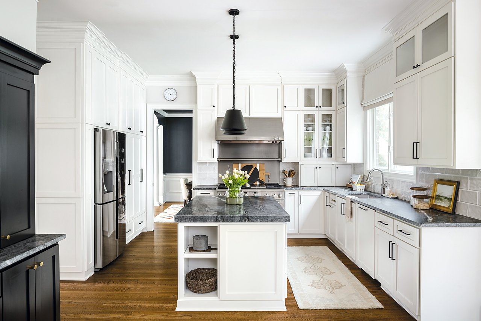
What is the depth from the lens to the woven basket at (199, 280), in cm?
273.4
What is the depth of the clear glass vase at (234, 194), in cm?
312.3
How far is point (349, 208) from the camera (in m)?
3.840
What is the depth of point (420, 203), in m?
2.883
